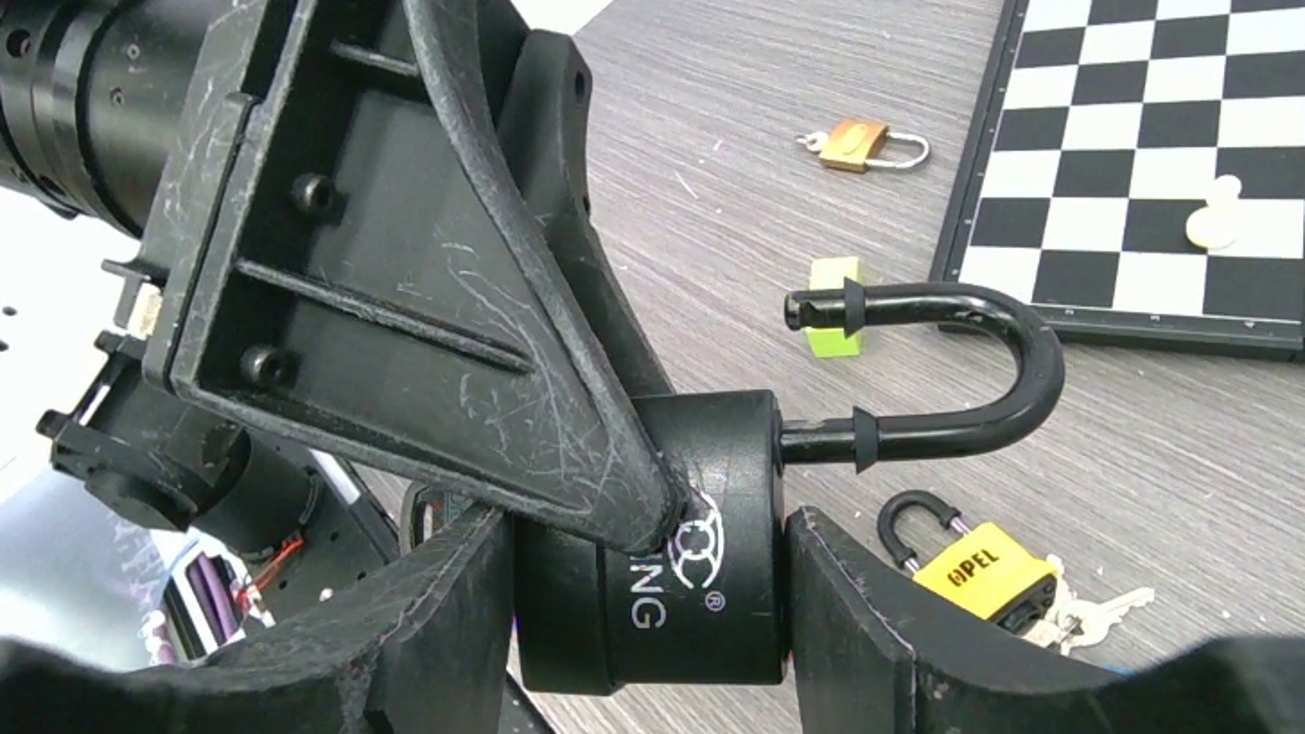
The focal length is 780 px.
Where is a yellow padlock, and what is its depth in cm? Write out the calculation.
Position in the image: (984, 575)
Opposite edges: (882, 513), (1050, 606)
Span in pixels = sqrt((1050 - 882)^2 + (606 - 513)^2) = 192 px
Actual span: about 8.0 cm
Depth = focal length * actual span / span in pixels = 780 * 8.0 / 192 = 32.5 cm
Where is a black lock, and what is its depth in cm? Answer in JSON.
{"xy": [672, 614], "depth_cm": 13.3}
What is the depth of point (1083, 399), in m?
0.362
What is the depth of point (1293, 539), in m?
0.303
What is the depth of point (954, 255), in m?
0.406
